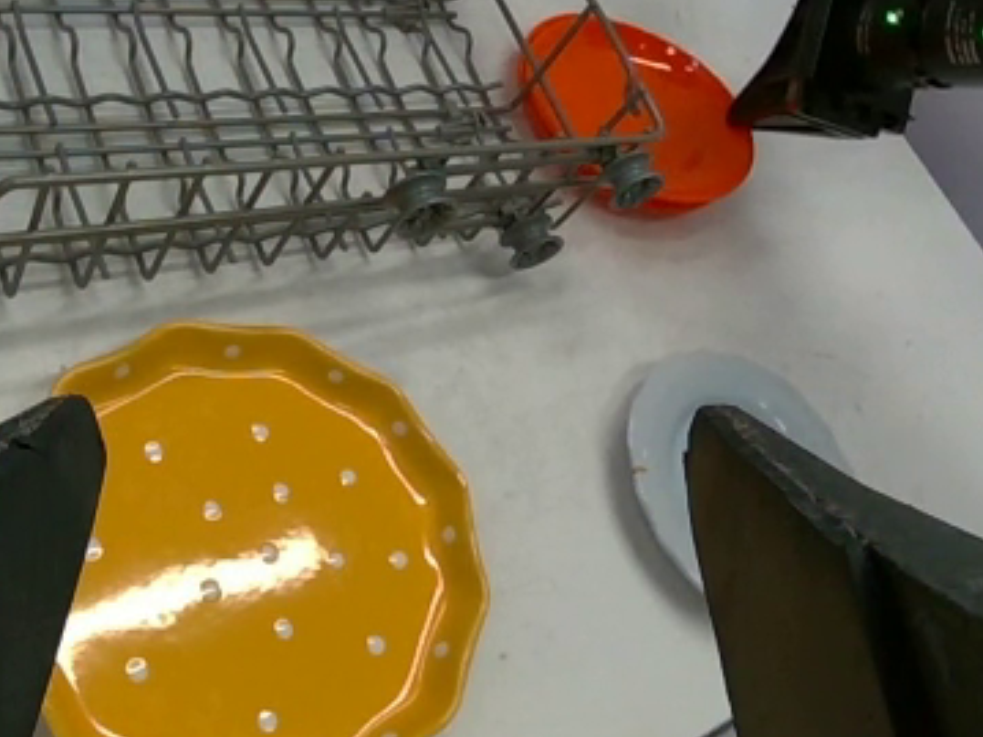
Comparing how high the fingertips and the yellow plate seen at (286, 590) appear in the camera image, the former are higher.
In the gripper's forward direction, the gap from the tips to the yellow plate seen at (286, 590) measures 9.9 cm.
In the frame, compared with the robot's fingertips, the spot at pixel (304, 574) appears lower.
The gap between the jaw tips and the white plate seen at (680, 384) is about 43.8 cm.
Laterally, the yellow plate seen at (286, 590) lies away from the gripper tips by 5.0 cm left.
